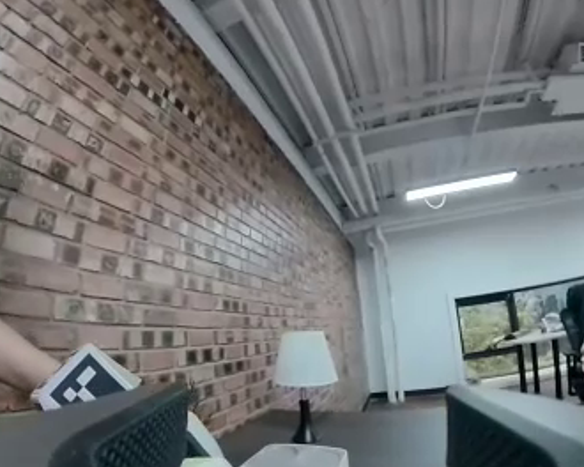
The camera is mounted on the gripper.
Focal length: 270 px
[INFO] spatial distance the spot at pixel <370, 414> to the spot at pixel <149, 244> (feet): 3.4
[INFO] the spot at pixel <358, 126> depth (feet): 7.2
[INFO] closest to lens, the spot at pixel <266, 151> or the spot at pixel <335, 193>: spot at pixel <266, 151>
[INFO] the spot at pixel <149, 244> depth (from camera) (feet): 2.5
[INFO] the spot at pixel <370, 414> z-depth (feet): 3.0
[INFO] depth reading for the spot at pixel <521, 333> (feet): 7.7
